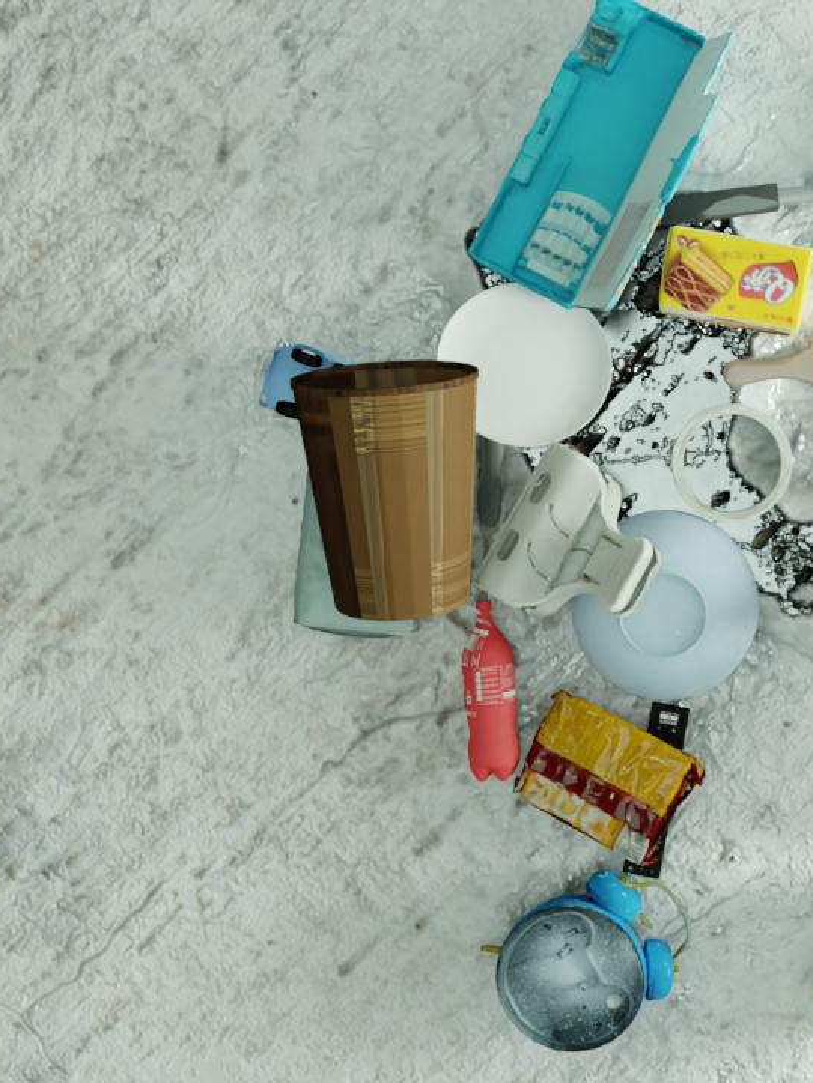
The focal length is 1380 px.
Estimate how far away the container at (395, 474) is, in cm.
99.4
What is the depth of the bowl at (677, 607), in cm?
105.6
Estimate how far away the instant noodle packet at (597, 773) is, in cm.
107.9
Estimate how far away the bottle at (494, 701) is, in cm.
108.7
